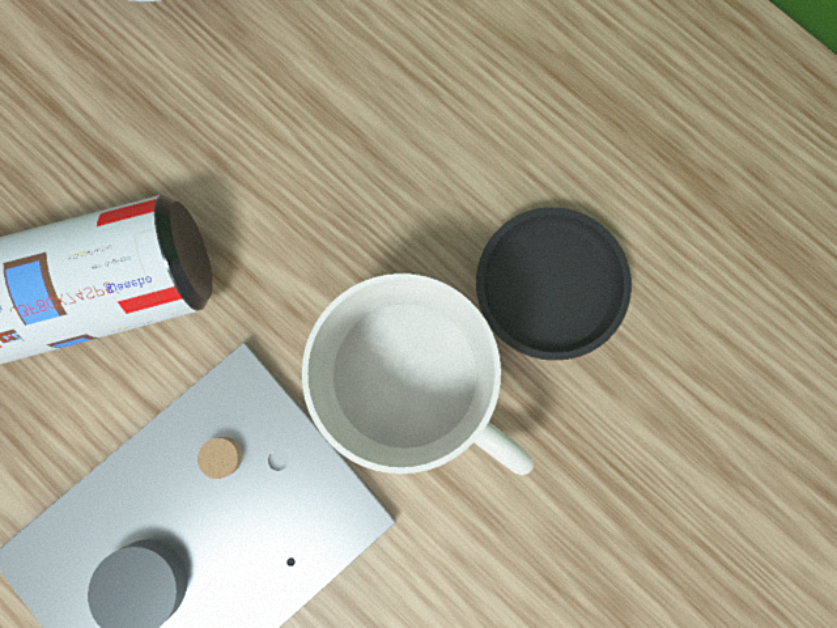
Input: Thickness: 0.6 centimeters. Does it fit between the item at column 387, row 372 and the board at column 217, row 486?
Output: yes
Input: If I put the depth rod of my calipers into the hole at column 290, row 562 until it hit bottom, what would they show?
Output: about 0.6 centimeters
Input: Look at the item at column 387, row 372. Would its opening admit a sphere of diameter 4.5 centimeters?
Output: yes
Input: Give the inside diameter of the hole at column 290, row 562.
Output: about 0.5 centimeters
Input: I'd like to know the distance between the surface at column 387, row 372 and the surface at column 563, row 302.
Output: about 9.0 centimeters
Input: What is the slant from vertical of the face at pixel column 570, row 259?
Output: about 90°
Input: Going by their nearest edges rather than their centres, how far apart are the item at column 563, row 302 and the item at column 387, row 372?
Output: about 0.9 centimeters
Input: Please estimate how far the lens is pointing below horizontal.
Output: about 83°
